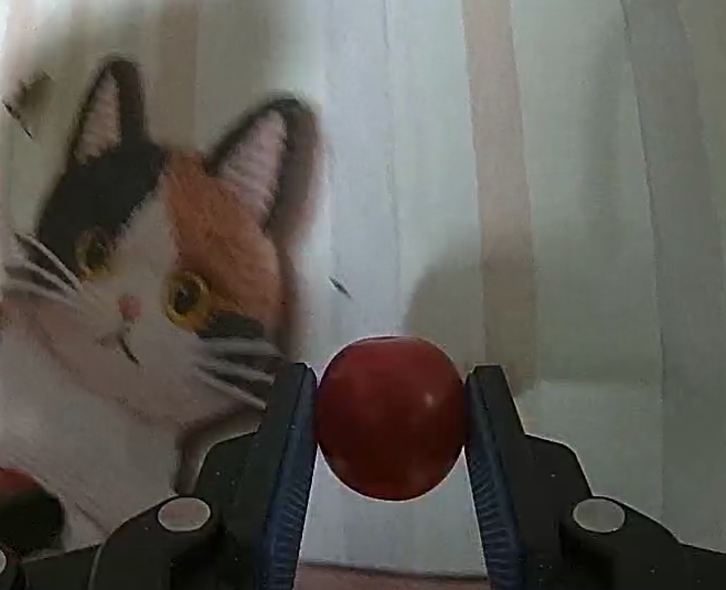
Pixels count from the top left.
Which of the spot at pixel (226, 261) and the spot at pixel (666, 558) is at the front, depth-wise?
The spot at pixel (666, 558).
Measure the straight-line distance from the spot at pixel (226, 261) to the spot at pixel (423, 470).
Around 90mm.
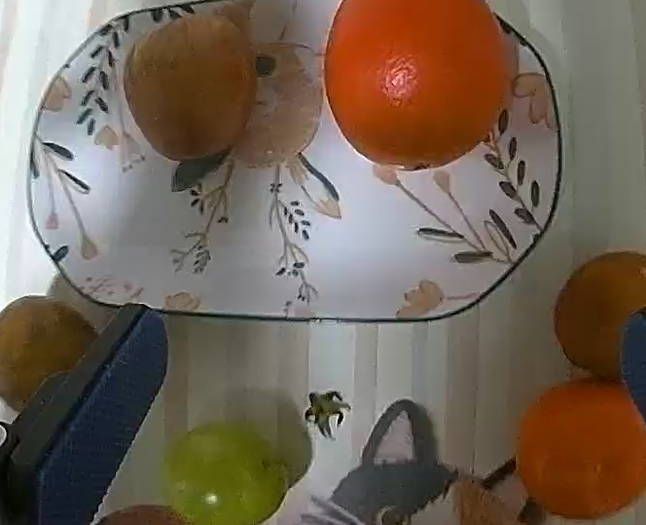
Which of the spot at pixel (587, 506) and the spot at pixel (86, 97) is at the front, depth-wise?
The spot at pixel (587, 506).
Measure the straight-line distance from the spot at pixel (610, 461) to the spot at pixel (425, 290).
Around 108mm.
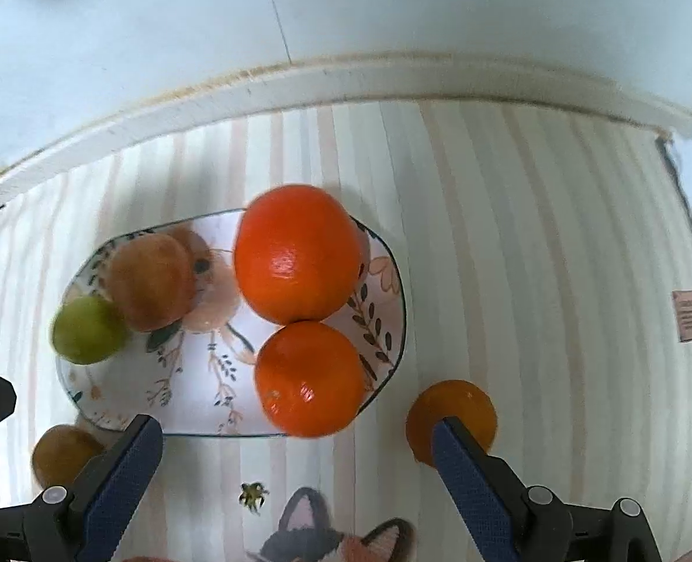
Which of the spot at pixel (127, 312) and the spot at pixel (429, 178) is at the front, depth-wise?
The spot at pixel (127, 312).
Measure the straight-line distance from the spot at pixel (305, 286) to the spot at pixel (127, 312).
Around 122mm.
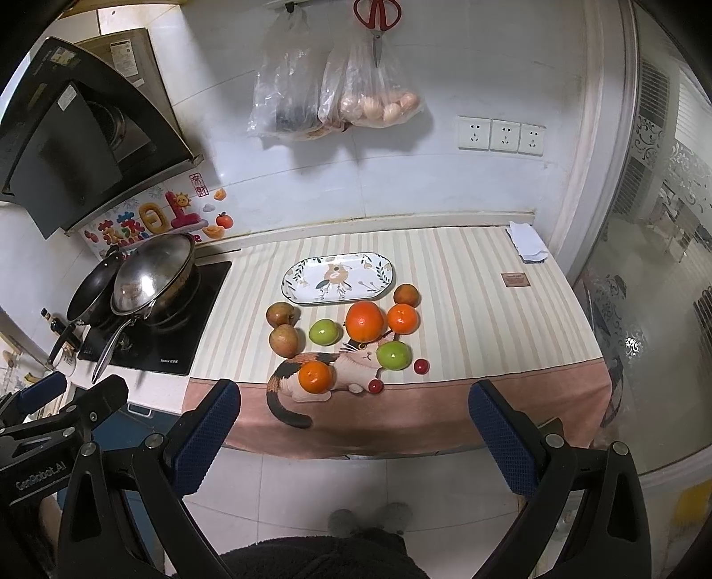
Which of the spot at pixel (473, 458) and the spot at pixel (401, 303) is at the front, depth-wise?
The spot at pixel (401, 303).
Measure the straight-line distance from the spot at pixel (359, 477) to the spot at pixel (399, 323).
Around 845mm.
